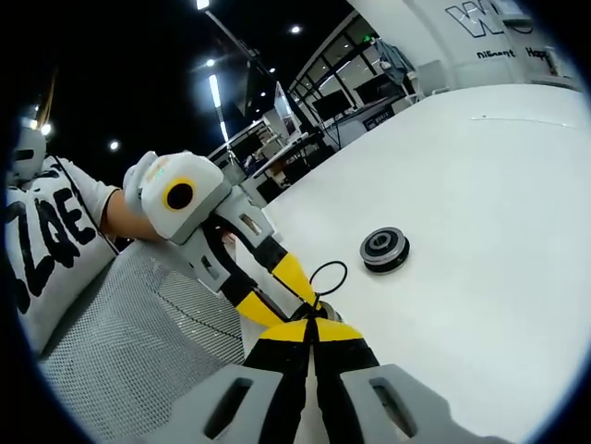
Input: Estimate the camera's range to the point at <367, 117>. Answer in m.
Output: 1.770
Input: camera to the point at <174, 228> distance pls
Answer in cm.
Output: 13.7
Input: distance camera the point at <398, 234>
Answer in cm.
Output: 15.5
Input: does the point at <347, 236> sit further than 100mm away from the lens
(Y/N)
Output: Y
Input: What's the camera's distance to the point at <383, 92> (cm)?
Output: 194.6
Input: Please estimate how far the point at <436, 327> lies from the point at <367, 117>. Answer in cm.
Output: 216.1
